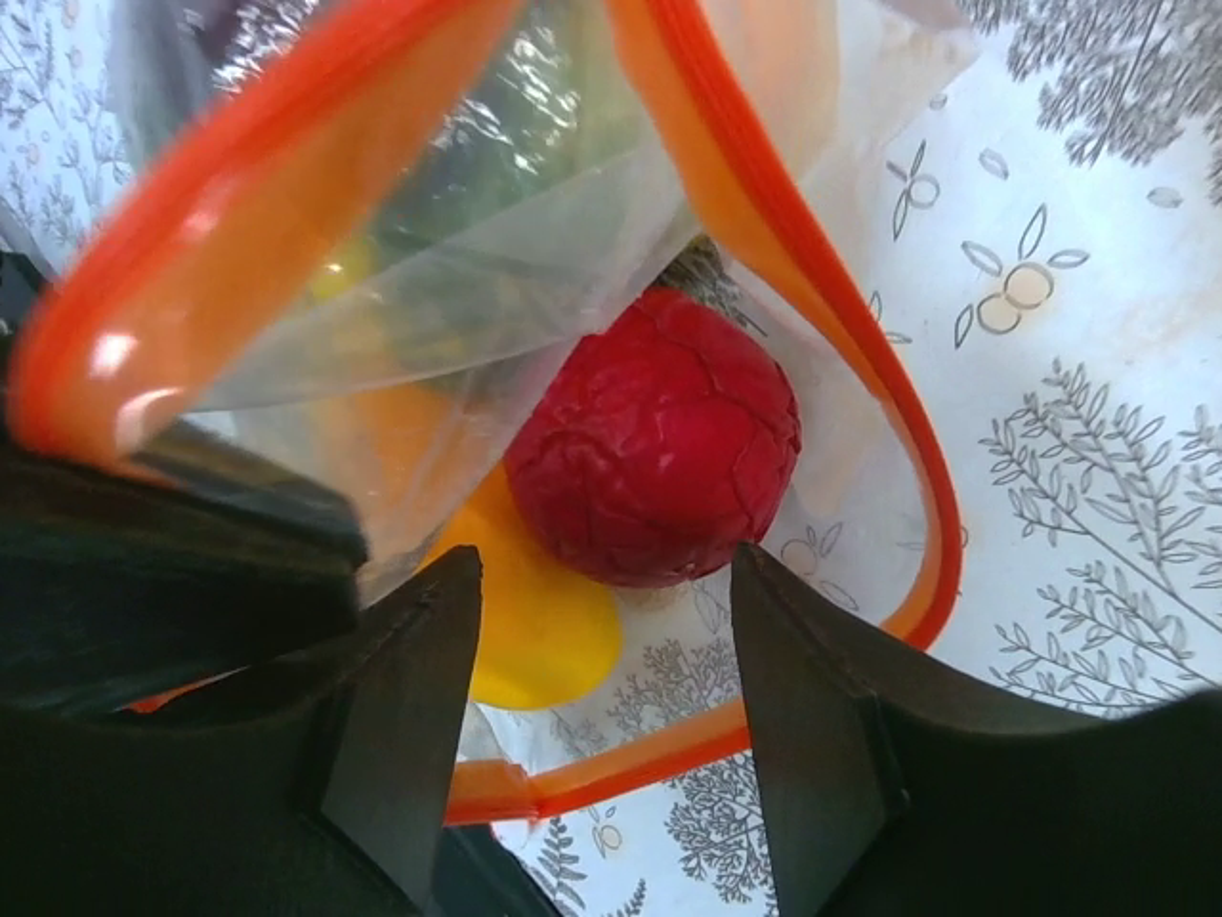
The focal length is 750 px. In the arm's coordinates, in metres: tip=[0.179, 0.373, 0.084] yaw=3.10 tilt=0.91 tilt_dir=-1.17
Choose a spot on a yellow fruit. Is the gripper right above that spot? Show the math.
Yellow fruit: at (548, 629)
Where the gripper would land: (621, 557)
Offset right in the image ≈ -0.031 m
Offset up in the image ≈ -0.024 m
Image right, in the arm's axes = (cos(yaw), sin(yaw)) = (cos(3.10), sin(3.10)) = (-0.999, 0.042)
Image up, in the arm's axes = (-sin(yaw), cos(yaw)) = (-0.042, -0.999)
Move = offset right * image right + offset up * image up = -0.031 * (-0.999, 0.042) + (-0.024) * (-0.042, -0.999) = (0.032, 0.023) m
Goal = tip + move = (0.179, 0.373) + (0.032, 0.023) = (0.211, 0.396) m
Length of the move = sqrt(0.032^2 + 0.023^2) = 0.039 m
Lined up (within 0.02 m)? 0.039 >= 0.02, so no
